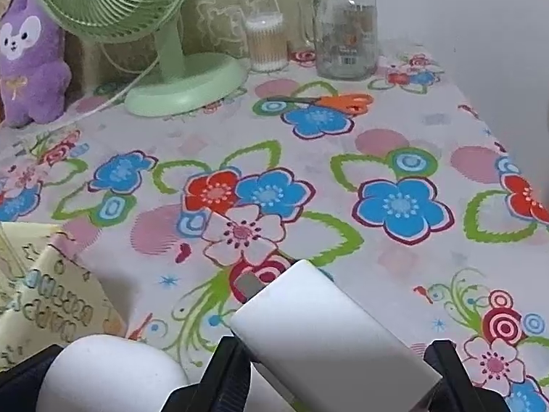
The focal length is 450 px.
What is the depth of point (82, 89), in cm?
62.3
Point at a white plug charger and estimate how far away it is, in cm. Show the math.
Pixel: (333, 357)
Edge pixels: (292, 405), (371, 317)
Apparent size = sqrt((371 - 292)^2 + (405 - 317)^2) = 118 px
Actual size: about 2.6 cm
Distance = focal length * actual size / apparent size = 450 * 2.6 / 118 = 9.9 cm
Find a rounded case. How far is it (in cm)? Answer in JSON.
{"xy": [109, 386], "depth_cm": 11.2}
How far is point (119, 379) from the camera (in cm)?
11.4
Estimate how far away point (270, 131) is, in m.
0.462
